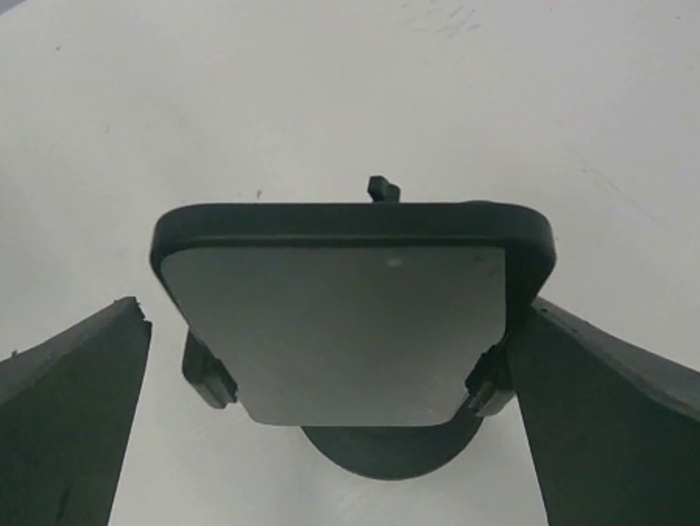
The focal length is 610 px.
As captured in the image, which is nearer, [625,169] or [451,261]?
[451,261]

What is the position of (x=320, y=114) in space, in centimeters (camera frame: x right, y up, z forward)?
(-2.1, 10.4, 42.2)

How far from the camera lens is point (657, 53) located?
42.2 cm

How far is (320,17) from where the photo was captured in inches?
18.11

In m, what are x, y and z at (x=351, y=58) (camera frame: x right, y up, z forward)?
(0.001, 0.150, 0.441)

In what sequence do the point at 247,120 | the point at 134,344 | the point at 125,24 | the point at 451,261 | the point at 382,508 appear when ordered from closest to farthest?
the point at 451,261, the point at 134,344, the point at 382,508, the point at 247,120, the point at 125,24

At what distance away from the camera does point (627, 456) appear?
0.091 m

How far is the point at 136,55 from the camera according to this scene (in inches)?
18.05

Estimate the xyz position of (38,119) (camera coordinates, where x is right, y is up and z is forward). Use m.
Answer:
(-0.233, 0.107, 0.440)

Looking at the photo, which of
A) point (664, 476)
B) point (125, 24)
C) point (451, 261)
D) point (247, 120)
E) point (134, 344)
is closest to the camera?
point (664, 476)

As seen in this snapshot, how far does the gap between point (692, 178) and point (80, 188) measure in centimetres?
40.1

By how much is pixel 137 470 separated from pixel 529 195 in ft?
0.922

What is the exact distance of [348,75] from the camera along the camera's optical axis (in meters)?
0.434

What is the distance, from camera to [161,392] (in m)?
0.349

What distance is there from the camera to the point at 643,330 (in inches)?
13.56

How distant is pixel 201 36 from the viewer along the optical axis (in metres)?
0.461

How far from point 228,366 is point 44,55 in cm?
41.9

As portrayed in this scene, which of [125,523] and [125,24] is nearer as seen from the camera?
[125,523]

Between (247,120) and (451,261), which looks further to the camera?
(247,120)

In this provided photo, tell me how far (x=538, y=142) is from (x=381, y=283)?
0.322 m

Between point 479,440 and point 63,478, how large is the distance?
259mm

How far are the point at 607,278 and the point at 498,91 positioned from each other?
149 mm

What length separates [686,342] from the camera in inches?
13.38
